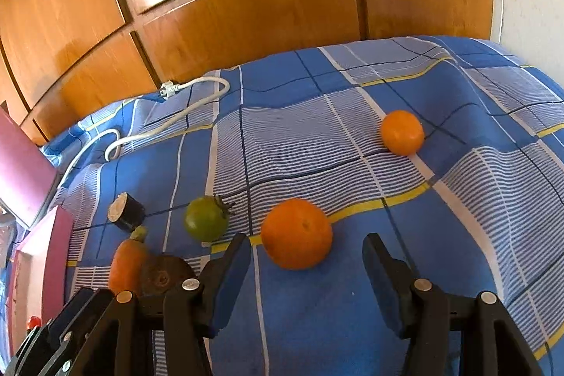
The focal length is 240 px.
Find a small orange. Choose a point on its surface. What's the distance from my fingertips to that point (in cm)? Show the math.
Where the fingertips would meet: at (308, 239), depth: about 12.9 cm
Small orange: at (296, 232), depth: about 12.4 cm
Forward = object depth - fingertip depth = 12.4 - 12.9 = -0.5 cm
Right of the fingertips: about -0.6 cm
Down from the fingertips: about -0.5 cm
Distance = sqrt(forward^2 + right^2 + down^2) = sqrt((-0.5)^2 + (-0.6)^2 + (-0.5)^2) = 0.9 cm
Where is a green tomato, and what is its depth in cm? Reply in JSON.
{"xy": [206, 220], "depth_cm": 14.6}
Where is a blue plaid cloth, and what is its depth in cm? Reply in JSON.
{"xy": [508, 199], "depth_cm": 12.4}
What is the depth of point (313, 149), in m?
0.205
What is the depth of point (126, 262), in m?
0.128
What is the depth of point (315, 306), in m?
0.118
